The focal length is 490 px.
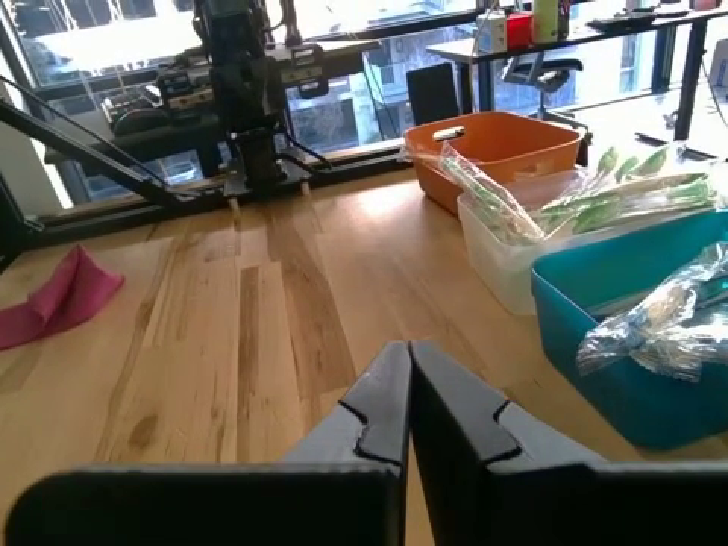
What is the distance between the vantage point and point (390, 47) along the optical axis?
11.393ft

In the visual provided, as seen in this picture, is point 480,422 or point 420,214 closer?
point 480,422

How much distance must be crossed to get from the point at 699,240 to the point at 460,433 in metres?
0.38

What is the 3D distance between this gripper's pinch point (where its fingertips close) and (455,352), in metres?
0.27

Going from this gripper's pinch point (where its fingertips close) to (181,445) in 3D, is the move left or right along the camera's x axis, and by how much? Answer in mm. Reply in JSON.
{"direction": "left", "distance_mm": 133}

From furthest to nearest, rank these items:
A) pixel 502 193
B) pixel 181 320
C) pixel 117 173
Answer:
1. pixel 117 173
2. pixel 181 320
3. pixel 502 193

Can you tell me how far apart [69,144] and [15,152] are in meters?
2.77

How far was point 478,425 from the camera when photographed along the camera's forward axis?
2.62 inches

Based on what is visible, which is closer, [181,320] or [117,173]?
[181,320]

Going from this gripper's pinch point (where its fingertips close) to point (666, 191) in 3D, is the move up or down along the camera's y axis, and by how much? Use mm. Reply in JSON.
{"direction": "up", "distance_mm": 81}

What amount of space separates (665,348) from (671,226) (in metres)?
0.17

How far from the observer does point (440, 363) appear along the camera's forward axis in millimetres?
90

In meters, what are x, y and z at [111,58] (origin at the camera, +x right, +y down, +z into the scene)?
(-1.675, -1.424, 3.230)

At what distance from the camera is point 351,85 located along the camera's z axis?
3.55 metres

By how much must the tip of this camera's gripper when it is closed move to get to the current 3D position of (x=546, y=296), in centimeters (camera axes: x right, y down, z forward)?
(10.4, -0.3, 20.0)

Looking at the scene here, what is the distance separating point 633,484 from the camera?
1.33 inches

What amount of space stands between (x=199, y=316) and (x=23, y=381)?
0.15 m

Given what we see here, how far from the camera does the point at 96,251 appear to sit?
658 millimetres

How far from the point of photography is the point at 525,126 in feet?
1.98

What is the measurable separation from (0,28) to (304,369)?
389.8cm

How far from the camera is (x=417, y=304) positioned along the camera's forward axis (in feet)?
1.42

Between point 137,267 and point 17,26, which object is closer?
point 137,267

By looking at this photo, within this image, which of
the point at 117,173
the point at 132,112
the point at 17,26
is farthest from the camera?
the point at 17,26

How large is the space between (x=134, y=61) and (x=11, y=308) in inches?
130.07

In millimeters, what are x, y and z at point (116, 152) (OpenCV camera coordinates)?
(-414, -201, 816)

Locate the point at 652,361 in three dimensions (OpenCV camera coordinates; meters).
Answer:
(0.136, 0.042, 0.228)

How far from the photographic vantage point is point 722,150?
9.158ft
